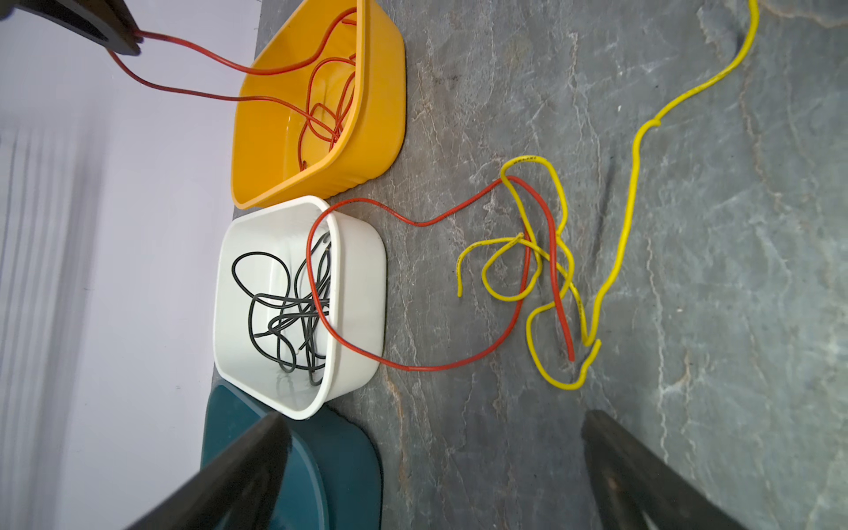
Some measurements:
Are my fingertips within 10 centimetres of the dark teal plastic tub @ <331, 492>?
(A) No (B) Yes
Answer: (A)
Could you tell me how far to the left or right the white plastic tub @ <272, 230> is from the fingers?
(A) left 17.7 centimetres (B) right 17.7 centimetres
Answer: (A)
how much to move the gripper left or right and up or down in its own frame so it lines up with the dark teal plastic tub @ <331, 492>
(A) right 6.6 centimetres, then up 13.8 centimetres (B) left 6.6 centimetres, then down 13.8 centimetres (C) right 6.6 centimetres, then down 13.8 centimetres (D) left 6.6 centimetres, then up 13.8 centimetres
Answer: (B)
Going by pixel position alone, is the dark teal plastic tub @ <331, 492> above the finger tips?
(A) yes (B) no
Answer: (B)
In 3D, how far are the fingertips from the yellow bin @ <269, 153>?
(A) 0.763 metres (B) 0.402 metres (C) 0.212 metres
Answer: (B)
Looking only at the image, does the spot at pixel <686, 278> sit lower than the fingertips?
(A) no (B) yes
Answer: (A)
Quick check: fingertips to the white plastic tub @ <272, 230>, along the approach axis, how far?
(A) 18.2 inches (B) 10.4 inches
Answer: (B)
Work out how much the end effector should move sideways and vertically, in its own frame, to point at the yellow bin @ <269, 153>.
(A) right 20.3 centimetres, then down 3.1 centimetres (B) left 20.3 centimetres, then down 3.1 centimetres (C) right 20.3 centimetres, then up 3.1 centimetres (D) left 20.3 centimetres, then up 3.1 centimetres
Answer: (D)
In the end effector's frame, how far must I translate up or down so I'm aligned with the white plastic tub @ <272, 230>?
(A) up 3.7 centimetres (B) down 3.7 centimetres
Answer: (B)
